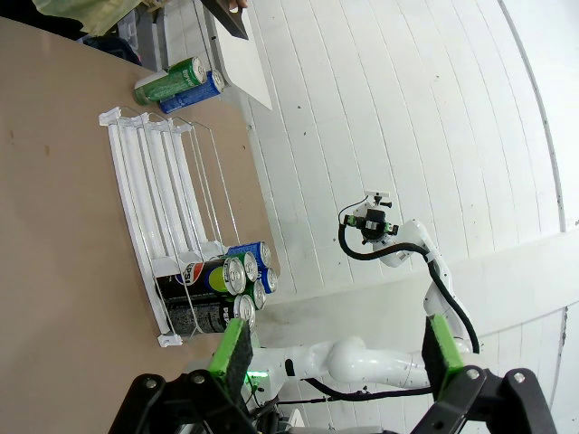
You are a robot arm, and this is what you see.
How far is point (73, 402) from where the picture was taken? Answer in inches.
Answer: Roughly 11.4 inches from the viewpoint.
Estimate depth: point (154, 227). Answer in inches.
Answer: About 20.4 inches.
Determine whether point (14, 221) is located at a distance greater than 5 inches from the camera.
Answer: Yep.
the depth at point (389, 412)? Answer in inches.
Answer: I'd say 86.0 inches.
Verify: point (73, 340) has smaller depth from the camera than point (170, 291).
Answer: Yep.
depth of point (190, 306)
Answer in inches.
Answer: The camera is 18.6 inches from point (190, 306).
